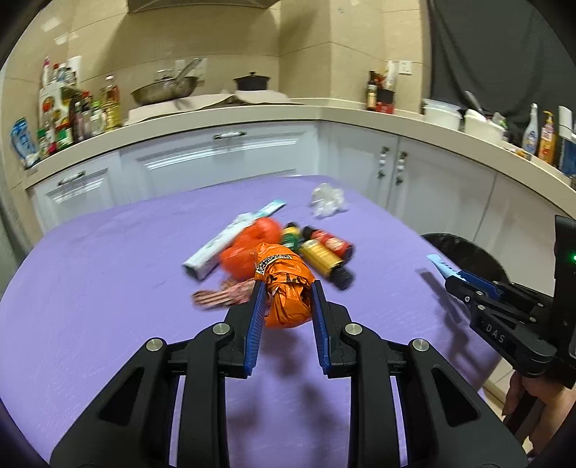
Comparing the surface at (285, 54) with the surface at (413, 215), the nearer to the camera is the surface at (413, 215).
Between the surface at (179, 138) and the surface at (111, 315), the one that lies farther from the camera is the surface at (179, 138).
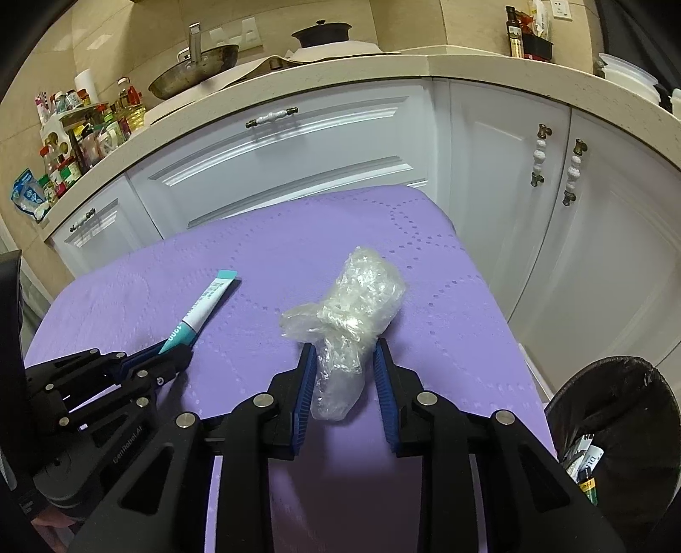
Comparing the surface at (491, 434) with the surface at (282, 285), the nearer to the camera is the surface at (491, 434).
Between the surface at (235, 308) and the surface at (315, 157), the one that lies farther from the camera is the surface at (315, 157).
